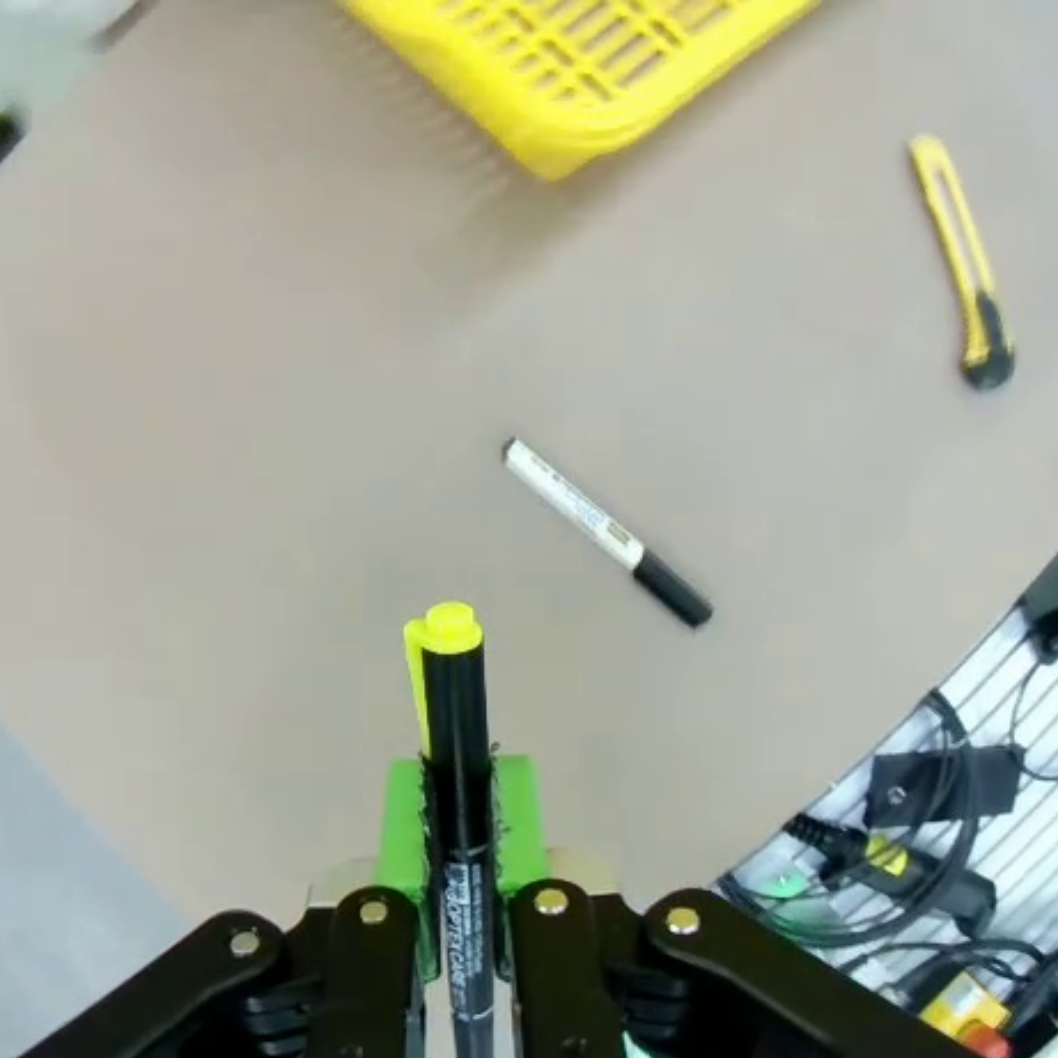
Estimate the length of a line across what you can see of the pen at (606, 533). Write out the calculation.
Physical size ~ 13.8 cm
Endpoints: (507, 446), (705, 620)
Size in the image = sqrt((705 - 507)**2 + (620 - 446)**2) = 264 px
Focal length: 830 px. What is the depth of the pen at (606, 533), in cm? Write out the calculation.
Depth = focal length * physical size / size in the image = 830 * 13.8 / 264 = 43.4 cm
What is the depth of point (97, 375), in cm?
43.2
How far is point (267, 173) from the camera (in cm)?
40.5
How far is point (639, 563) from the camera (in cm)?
41.9
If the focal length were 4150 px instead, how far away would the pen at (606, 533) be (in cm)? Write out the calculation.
Depth = focal length * physical size / size in the image = 4150 * 13.8 / 264 = 216.9 cm
